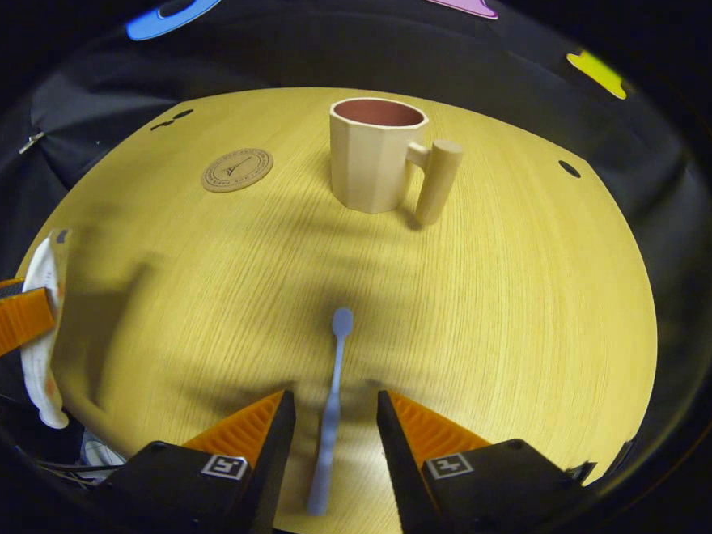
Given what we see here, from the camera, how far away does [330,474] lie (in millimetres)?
115

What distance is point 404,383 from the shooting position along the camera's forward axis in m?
0.153

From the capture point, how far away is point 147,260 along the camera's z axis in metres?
0.194

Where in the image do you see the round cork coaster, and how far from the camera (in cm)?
(236, 170), 26.2 cm

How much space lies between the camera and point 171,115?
41.7 cm

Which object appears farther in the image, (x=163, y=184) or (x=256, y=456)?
(x=163, y=184)

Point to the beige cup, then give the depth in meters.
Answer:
[376,155], 0.173 meters

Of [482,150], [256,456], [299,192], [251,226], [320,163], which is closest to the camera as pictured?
[256,456]

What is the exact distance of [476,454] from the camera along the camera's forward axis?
0.200 feet

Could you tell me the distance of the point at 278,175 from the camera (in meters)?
0.255

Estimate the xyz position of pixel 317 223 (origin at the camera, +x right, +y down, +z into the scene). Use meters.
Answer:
(-0.033, -0.043, 0.220)

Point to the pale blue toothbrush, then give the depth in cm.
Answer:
(332,389), 14.7 cm

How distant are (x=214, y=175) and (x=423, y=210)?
0.784 feet

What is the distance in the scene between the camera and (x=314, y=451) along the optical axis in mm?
125

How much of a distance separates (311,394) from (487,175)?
0.320 metres

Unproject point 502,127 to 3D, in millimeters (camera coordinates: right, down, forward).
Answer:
(295, -315, 379)

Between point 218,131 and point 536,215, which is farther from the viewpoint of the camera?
point 218,131

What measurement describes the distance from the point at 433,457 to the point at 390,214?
208 millimetres

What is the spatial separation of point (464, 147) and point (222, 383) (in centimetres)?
40.6

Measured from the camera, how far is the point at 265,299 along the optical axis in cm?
18.0
